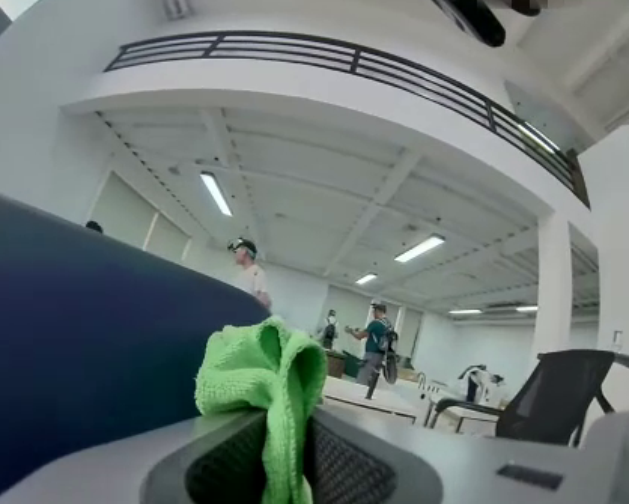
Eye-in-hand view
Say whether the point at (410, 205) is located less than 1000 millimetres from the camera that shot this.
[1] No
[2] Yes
[1] No
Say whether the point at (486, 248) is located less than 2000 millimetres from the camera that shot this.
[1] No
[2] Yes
[1] No
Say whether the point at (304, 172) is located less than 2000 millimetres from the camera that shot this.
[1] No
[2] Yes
[1] No
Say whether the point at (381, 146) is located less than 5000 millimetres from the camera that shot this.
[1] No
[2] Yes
[2] Yes
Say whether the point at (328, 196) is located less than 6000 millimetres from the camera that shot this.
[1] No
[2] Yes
[2] Yes
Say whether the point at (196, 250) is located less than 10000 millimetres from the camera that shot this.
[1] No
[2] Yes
[2] Yes
